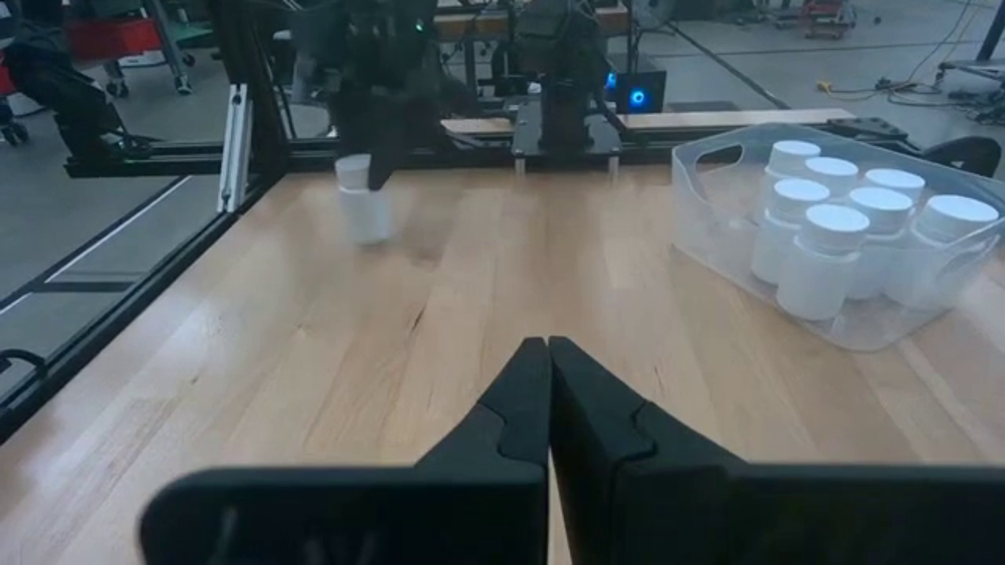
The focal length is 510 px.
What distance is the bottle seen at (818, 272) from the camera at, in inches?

13.2

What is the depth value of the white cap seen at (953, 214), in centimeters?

31.9

